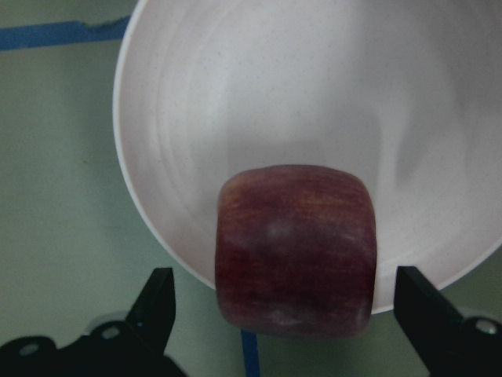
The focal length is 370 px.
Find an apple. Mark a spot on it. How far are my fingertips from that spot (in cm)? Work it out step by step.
Where the fingertips would meet: pixel (283, 276), depth ≈ 15.9 cm
Apple: pixel (295, 261), depth ≈ 12.9 cm
Ahead = object depth − fingertip depth = 12.9 − 15.9 = -3.0 cm
Right of the fingertips ≈ 0.2 cm
Down from the fingertips ≈ -1.3 cm
Straight-line distance = √(ahead² + right² + down²) = √((-3.0)² + 0.2² + (-1.3)²) = 3.3 cm
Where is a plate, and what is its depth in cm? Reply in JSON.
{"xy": [382, 92], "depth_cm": 17.7}
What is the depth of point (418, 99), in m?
0.177
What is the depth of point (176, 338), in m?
0.243
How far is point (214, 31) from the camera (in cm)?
16.4
